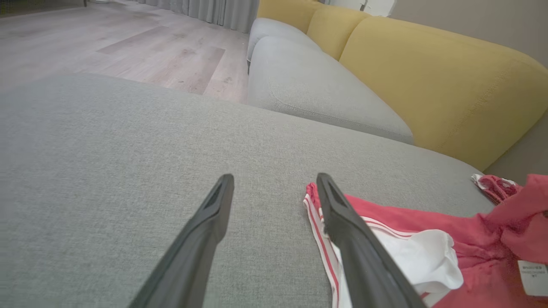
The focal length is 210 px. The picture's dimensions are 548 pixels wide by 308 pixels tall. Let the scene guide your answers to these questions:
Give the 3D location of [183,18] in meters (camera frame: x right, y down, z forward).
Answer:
(-1.242, -2.008, 2.818)

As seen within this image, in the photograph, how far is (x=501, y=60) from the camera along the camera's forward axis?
568mm

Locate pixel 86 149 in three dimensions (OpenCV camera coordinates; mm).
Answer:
(-205, -15, 221)

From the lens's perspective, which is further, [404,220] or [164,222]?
[404,220]

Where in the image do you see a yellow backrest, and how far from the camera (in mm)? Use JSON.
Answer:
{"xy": [428, 77], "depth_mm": 770}

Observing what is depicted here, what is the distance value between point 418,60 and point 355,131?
0.64m

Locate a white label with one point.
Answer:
(533, 278)

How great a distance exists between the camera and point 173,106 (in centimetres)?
33.8

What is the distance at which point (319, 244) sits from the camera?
210mm

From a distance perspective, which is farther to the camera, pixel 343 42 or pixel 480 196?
pixel 343 42

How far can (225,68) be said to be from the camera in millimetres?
1684

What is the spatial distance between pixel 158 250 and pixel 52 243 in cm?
7.8

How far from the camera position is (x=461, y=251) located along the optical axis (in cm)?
23.9

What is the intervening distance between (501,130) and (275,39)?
1173 mm

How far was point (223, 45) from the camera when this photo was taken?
2.24 metres

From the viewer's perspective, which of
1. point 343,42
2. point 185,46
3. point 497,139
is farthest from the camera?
point 185,46

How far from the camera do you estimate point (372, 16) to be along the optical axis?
1.34m

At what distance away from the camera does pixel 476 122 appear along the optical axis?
0.63 metres

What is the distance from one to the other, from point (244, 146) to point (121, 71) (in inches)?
50.64
